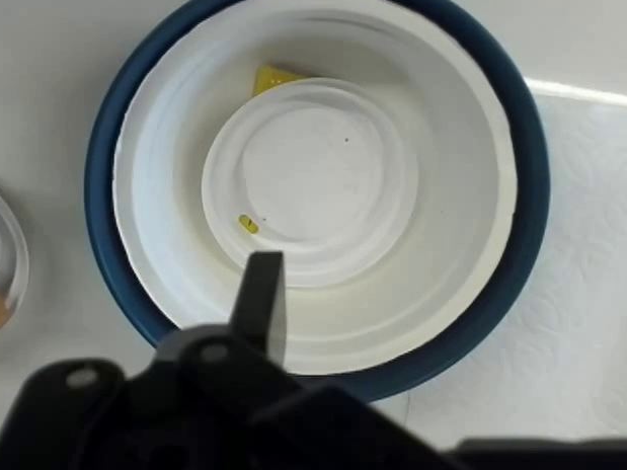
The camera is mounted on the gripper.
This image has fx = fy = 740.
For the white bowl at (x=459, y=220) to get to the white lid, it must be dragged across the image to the left.
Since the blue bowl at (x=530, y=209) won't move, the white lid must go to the right in the image to meet it.
